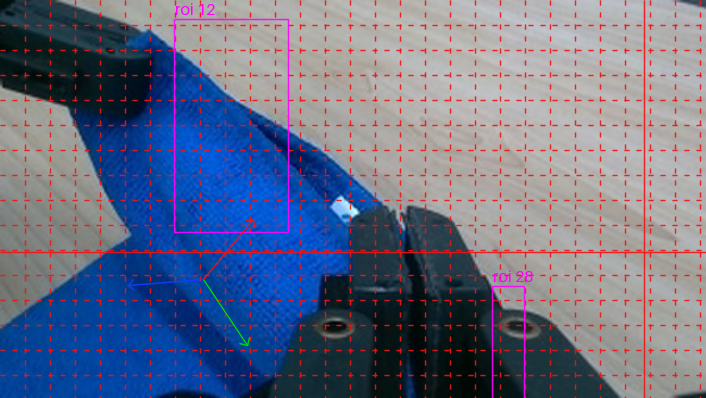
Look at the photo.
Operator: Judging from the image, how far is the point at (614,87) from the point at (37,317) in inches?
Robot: About 12.1 in
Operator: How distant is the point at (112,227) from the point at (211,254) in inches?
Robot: About 5.3 in
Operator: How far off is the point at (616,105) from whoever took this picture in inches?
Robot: About 10.4 in
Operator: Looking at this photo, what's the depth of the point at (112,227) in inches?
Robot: About 9.5 in
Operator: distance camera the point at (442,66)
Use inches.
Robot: About 11.8 in
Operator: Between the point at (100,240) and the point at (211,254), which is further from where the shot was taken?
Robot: The point at (100,240)
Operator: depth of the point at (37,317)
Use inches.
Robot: About 8.0 in
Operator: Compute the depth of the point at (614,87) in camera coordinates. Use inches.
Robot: About 10.7 in
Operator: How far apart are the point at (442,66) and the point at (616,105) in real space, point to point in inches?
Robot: About 3.9 in
